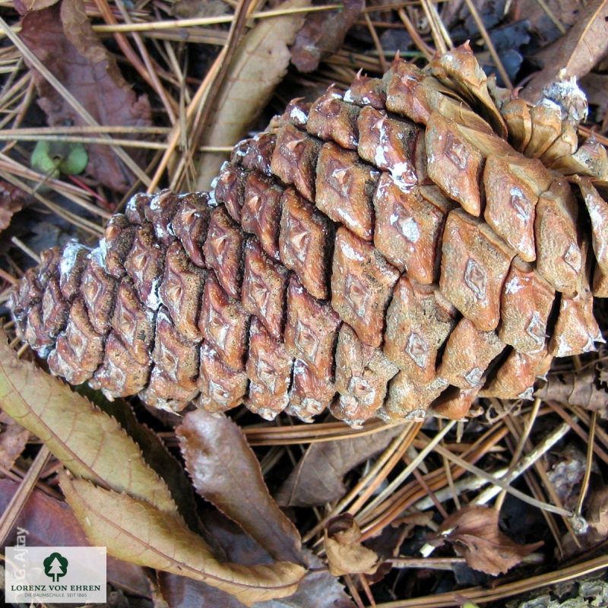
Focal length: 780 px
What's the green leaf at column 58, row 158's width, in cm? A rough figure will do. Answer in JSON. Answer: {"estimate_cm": 1}
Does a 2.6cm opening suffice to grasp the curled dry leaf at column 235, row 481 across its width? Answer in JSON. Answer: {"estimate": true}
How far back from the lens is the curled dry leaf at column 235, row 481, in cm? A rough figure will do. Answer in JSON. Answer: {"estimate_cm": 18}
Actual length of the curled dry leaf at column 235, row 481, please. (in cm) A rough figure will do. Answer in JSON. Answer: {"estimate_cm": 4}
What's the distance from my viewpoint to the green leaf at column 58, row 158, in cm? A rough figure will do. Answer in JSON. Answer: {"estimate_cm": 20}
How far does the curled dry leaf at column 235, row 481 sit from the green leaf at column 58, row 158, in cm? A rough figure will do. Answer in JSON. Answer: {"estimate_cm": 9}
